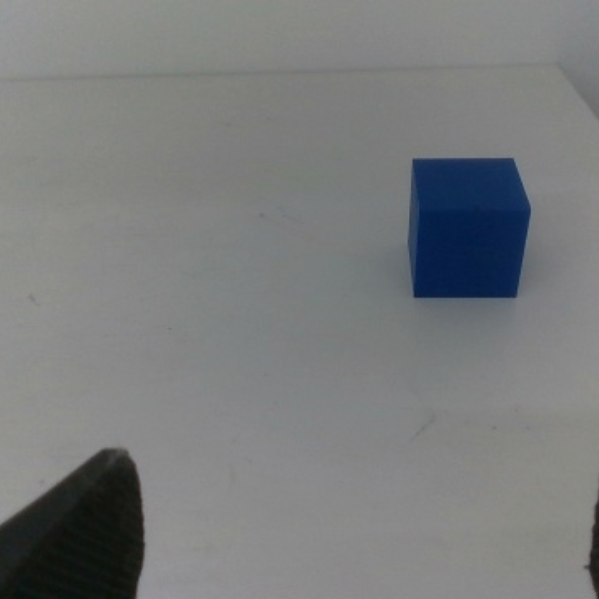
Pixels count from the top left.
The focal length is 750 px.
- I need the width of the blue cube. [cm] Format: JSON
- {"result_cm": 5.4}
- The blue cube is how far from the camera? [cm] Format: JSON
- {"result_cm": 34.6}
